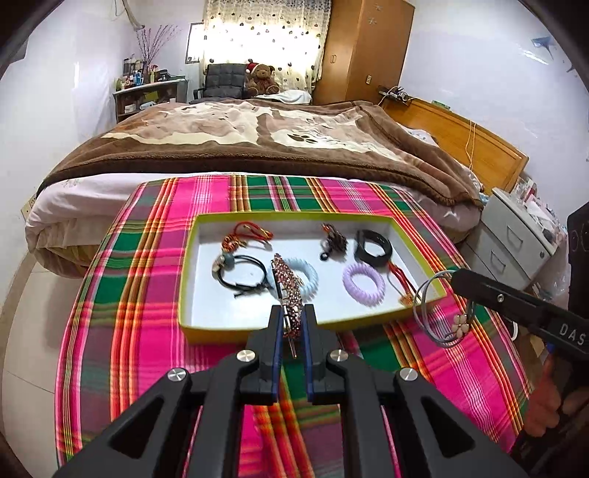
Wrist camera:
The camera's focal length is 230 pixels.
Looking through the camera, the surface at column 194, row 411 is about six centimetres away.
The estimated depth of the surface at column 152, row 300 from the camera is nineteen centimetres.
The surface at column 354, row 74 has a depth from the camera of one hundred forty-seven centimetres.
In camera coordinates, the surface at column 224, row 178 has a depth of thirty-eight centimetres.
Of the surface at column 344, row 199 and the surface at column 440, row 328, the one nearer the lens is the surface at column 440, row 328.
